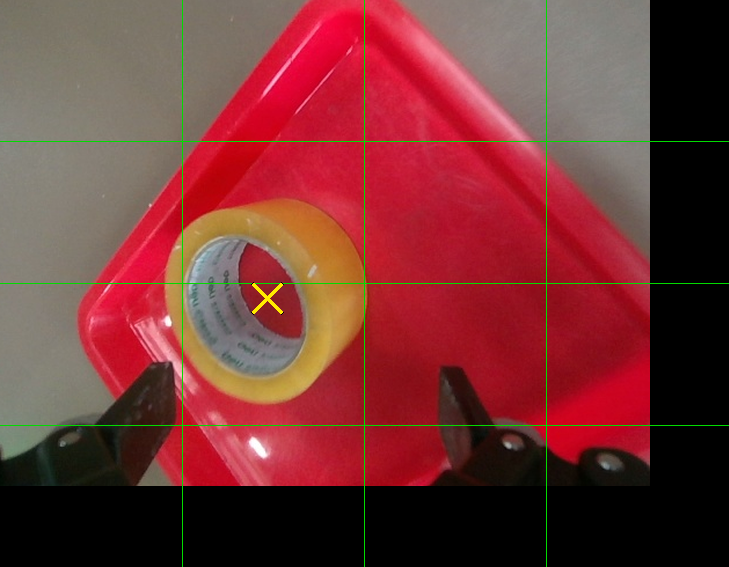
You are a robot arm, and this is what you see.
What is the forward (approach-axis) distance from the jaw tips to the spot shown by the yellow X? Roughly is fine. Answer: approximately 14 cm
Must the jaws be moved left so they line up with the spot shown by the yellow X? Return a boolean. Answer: true
